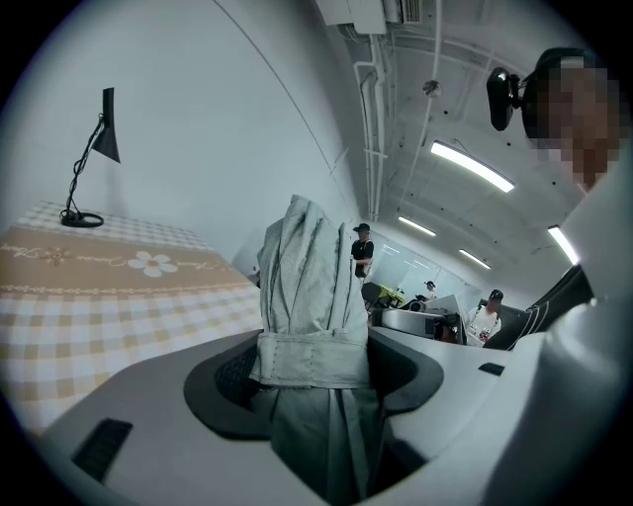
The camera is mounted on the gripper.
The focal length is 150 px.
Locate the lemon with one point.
This image doesn't seem to have a lemon in it.
